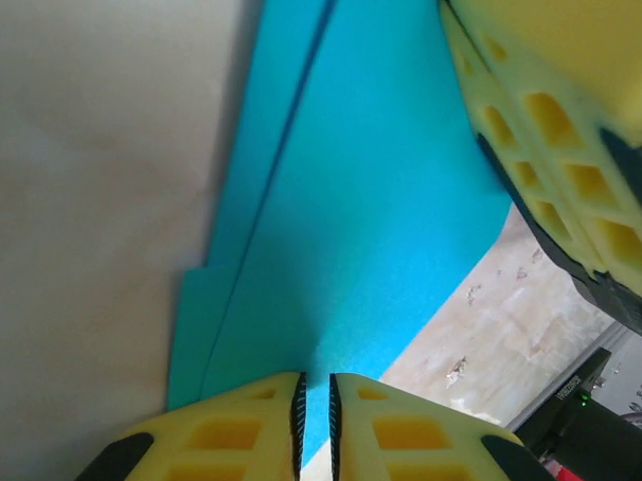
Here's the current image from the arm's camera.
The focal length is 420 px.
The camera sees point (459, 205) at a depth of 10.7 centimeters.
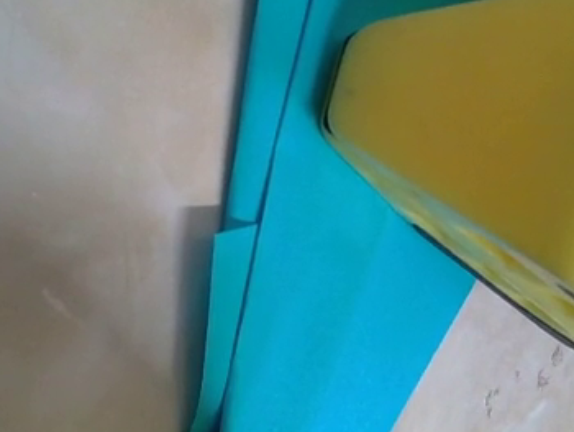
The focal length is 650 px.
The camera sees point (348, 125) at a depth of 8.6 centimeters.
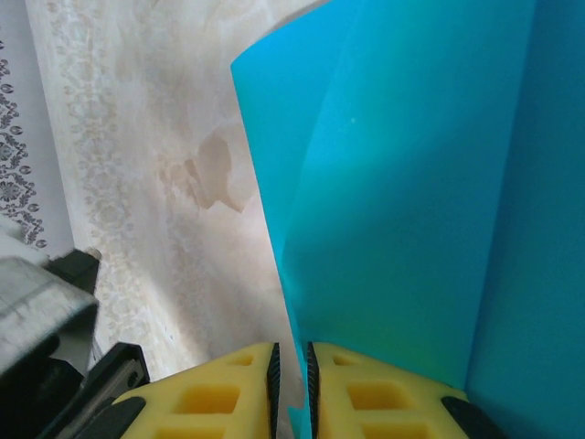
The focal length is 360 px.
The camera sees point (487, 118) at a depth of 5.6 centimeters.
